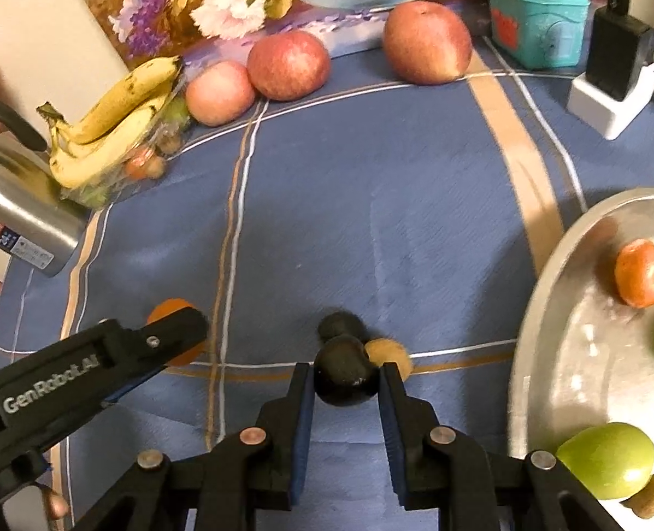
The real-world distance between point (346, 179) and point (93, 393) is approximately 0.20 metres.
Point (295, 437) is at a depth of 0.08 metres.
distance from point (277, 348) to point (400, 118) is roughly 0.19 metres
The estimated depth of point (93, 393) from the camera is 0.07 metres.
